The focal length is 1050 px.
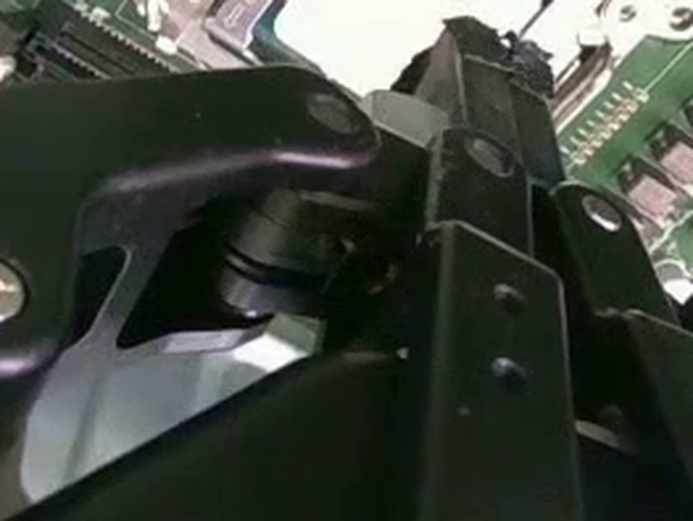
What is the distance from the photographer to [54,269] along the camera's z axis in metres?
0.075

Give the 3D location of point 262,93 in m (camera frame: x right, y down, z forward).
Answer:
(-0.009, -0.017, 0.107)

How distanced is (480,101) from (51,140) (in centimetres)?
6.4

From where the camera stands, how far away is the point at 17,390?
7.1 centimetres

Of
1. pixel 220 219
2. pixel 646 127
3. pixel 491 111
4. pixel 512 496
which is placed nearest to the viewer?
pixel 512 496

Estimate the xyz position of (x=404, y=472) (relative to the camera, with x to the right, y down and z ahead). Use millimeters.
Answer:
(4, 14, 73)

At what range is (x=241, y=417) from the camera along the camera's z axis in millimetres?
77

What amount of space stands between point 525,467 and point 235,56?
0.150 metres

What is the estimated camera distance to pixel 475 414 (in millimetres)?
77

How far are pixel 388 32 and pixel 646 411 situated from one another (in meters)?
0.123

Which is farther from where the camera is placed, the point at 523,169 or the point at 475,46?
the point at 475,46

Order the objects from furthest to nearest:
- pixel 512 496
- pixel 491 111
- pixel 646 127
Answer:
1. pixel 646 127
2. pixel 491 111
3. pixel 512 496

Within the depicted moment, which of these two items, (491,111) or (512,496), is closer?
(512,496)

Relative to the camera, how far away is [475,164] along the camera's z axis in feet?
0.379

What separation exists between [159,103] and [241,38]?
0.108 meters

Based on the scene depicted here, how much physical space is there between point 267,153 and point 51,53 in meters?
0.122

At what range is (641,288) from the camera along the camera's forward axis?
113mm

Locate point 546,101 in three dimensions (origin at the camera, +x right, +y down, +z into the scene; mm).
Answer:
(28, -22, 145)

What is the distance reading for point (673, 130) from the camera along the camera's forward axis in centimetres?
21.8

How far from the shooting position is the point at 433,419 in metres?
0.075

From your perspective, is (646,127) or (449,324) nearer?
(449,324)

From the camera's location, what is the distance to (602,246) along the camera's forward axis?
0.117 m

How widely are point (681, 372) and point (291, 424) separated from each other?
0.037m
